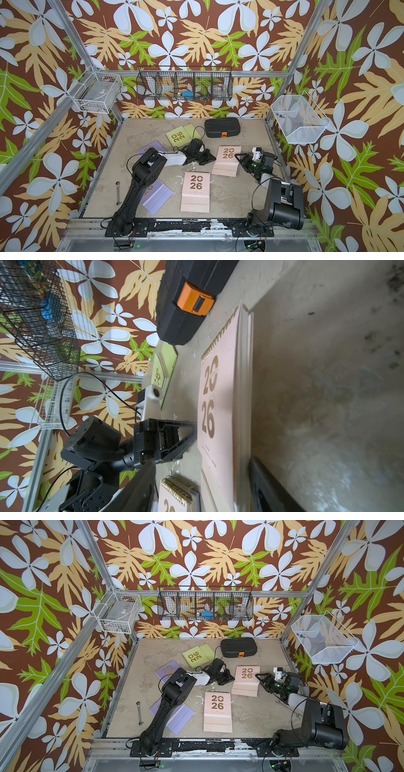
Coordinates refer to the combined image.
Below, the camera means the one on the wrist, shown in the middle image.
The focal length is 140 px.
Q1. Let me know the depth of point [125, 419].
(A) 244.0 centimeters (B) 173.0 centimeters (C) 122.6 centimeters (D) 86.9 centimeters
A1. D

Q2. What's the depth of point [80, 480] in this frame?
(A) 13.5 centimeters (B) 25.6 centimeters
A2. B

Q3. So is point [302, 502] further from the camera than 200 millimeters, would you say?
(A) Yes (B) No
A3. B

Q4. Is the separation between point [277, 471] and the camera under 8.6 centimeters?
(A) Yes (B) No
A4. B

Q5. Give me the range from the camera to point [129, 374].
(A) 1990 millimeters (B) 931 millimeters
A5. B

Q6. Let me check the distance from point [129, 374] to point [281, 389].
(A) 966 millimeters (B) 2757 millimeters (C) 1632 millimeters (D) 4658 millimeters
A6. A

